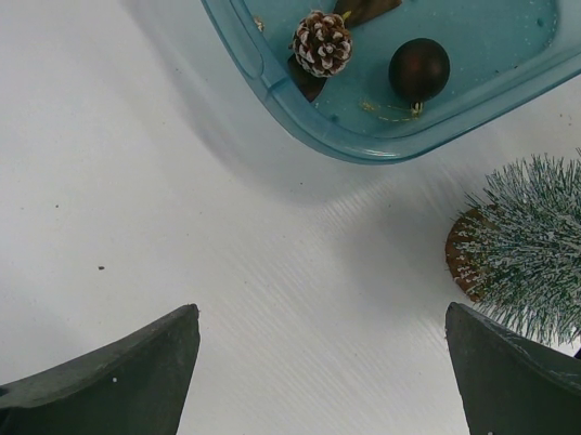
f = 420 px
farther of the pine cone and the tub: pine cone
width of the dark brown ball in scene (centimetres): 4.7
